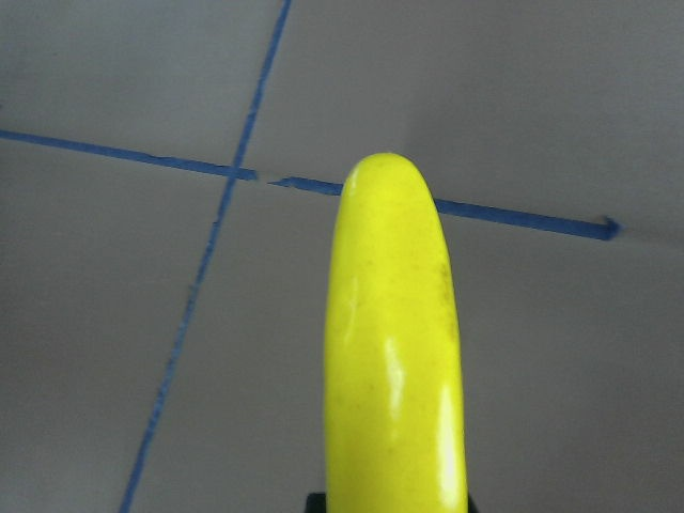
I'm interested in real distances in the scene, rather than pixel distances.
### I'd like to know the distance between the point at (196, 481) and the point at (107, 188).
approximately 30.2 cm

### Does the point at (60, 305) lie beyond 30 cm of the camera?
yes

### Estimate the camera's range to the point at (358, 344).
approximately 15.4 cm

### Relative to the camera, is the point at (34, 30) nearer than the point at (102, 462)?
no

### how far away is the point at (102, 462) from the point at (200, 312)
approximately 15.7 cm

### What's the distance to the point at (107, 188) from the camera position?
approximately 50.8 cm

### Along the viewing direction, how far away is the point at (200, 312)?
approximately 42.5 cm

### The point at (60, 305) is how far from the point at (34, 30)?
approximately 38.5 cm

